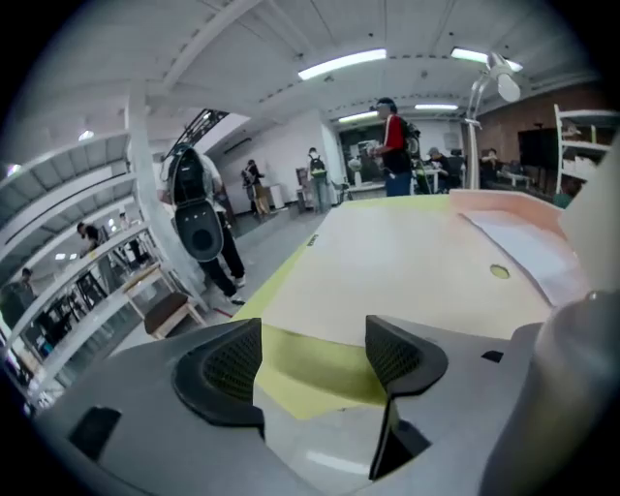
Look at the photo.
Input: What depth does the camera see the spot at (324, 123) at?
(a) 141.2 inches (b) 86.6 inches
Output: (a)
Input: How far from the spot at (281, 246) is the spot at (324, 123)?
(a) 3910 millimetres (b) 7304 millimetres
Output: (a)
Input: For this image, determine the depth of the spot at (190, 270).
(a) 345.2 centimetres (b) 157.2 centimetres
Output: (b)
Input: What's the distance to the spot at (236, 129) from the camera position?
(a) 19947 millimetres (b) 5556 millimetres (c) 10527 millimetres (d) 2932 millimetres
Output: (d)
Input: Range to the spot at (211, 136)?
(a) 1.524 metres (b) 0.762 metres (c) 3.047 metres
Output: (c)
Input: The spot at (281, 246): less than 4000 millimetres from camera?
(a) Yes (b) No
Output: (a)
